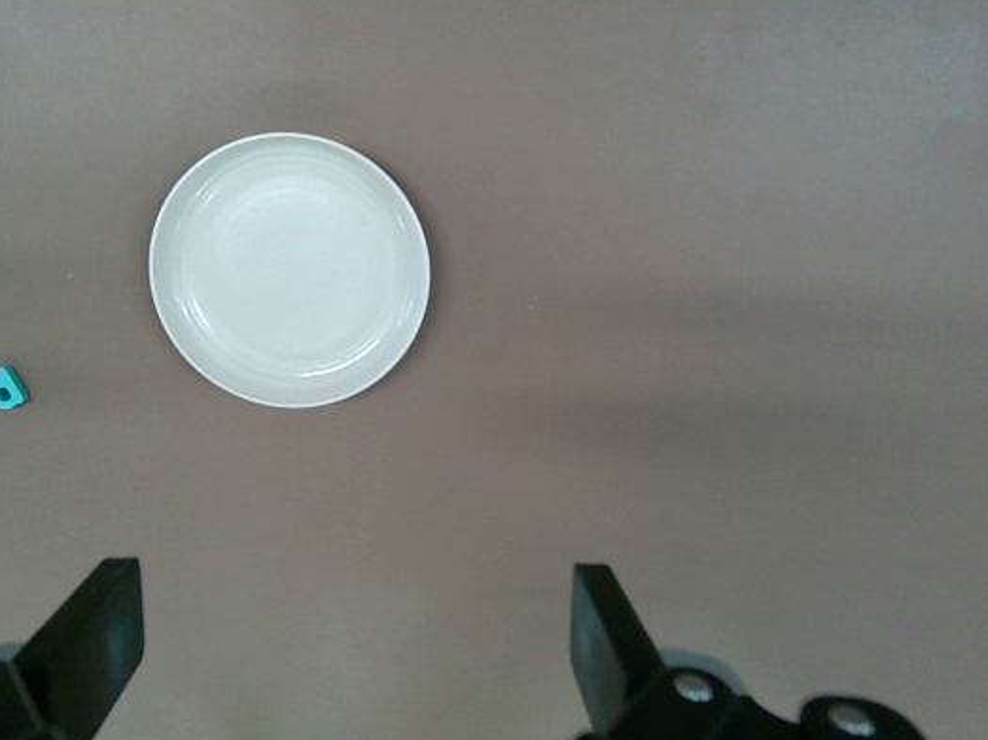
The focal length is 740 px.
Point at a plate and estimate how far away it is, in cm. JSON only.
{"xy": [290, 273], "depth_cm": 54.1}
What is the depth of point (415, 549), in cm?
60.0
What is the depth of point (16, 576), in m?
0.613
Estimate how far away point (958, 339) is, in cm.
55.1
